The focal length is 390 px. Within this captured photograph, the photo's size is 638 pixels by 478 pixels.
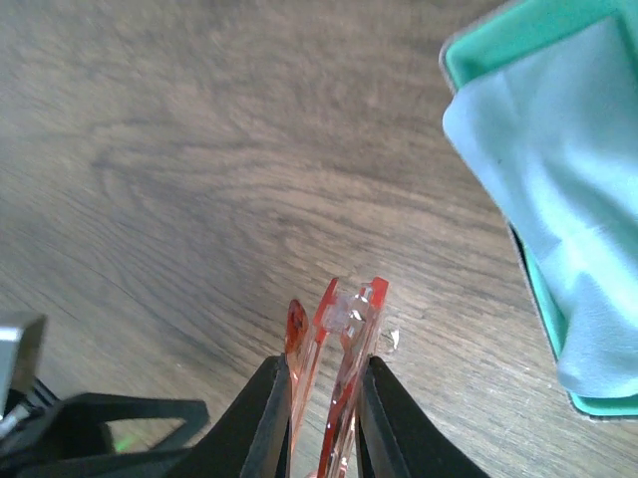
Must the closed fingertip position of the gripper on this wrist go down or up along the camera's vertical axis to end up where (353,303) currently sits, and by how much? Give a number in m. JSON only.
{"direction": "up", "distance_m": 0.017}

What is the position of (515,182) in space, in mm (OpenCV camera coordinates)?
(77, -22, 149)

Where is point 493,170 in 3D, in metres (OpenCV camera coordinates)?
(0.069, -0.027, 0.151)

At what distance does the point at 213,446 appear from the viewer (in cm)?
5.6

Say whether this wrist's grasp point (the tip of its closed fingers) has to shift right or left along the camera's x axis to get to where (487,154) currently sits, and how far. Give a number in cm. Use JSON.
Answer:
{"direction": "right", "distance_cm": 6.5}

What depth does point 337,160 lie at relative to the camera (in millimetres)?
211

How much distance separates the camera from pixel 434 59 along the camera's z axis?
178mm

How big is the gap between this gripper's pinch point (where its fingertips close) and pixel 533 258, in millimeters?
105

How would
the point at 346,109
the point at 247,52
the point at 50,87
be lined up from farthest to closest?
the point at 50,87
the point at 247,52
the point at 346,109

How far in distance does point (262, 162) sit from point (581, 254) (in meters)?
0.170

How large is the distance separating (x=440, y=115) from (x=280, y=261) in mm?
123

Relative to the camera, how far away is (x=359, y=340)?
0.101m

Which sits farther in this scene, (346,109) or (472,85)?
(346,109)

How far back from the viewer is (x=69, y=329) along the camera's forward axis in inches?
15.83

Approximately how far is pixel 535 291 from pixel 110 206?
322 millimetres

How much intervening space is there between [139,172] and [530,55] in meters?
0.271

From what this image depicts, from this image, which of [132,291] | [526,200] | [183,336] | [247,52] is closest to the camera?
[526,200]

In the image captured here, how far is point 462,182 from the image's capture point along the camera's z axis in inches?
7.03

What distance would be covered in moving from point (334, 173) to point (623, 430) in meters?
0.172

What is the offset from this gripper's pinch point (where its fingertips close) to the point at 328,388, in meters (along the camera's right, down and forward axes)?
(0.005, 0.057, 0.141)

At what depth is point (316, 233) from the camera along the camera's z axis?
22.5cm

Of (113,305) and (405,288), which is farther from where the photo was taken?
(113,305)

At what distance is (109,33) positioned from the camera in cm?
29.9

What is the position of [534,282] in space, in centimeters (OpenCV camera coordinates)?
(8.7, 1.7, 15.4)

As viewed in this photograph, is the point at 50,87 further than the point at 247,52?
Yes

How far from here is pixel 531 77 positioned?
14.8 cm

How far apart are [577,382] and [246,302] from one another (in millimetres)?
187
